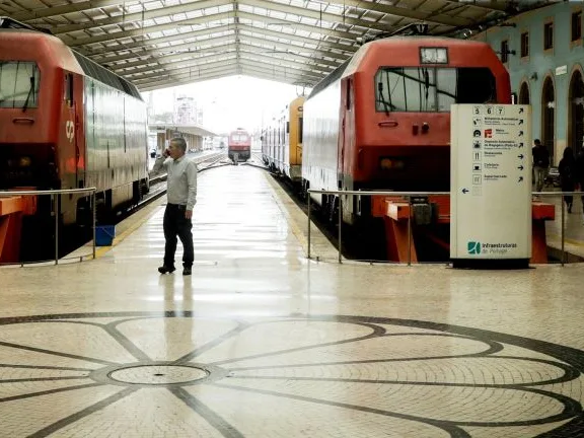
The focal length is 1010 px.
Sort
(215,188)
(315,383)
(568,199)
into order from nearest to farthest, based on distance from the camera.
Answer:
(315,383), (568,199), (215,188)

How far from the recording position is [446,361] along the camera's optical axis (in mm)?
7067

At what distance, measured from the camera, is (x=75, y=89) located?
16.3 m

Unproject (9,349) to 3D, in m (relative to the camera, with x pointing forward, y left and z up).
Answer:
(7.34, 2.06, -0.95)

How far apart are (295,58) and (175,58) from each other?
774 cm

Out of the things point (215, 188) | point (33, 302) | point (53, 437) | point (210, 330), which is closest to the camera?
point (53, 437)

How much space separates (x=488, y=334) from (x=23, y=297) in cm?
463

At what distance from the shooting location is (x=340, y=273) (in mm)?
12127

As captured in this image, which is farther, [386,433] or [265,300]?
[265,300]

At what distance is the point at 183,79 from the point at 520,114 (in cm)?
6637

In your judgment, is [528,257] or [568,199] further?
[568,199]

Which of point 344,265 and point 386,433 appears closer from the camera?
point 386,433

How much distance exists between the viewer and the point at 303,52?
2402 inches

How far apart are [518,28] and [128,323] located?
1431 inches

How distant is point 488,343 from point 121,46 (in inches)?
1900

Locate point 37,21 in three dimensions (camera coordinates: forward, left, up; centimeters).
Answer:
(4163, 1056, 817)

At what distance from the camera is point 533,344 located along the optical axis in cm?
774

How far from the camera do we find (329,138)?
66.4 ft

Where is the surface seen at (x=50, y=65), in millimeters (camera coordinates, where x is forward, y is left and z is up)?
(15260, 3670, 2332)

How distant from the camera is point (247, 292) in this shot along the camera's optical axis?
10367 mm

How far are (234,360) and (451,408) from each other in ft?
5.85

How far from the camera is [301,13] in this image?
145ft

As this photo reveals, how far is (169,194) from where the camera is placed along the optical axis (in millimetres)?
12101
